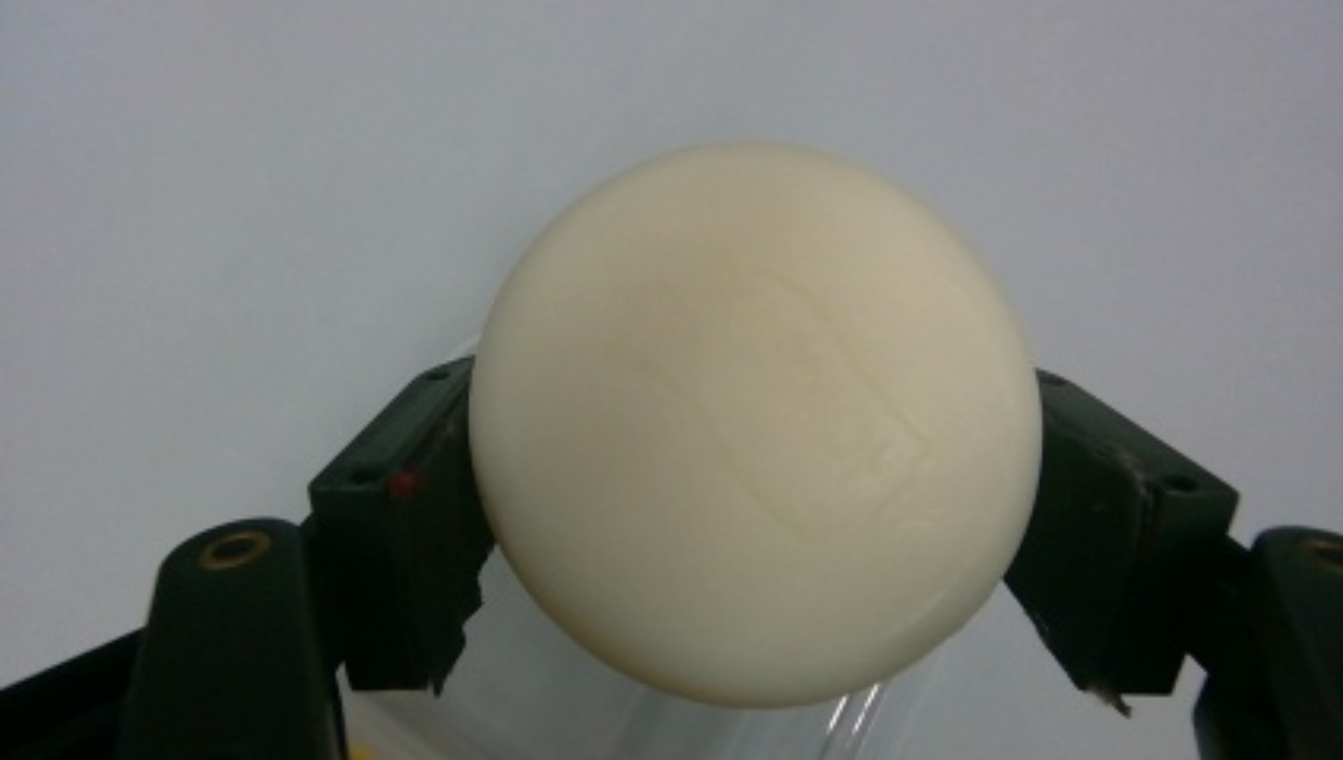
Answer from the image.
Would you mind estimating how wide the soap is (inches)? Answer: 2.3 inches.
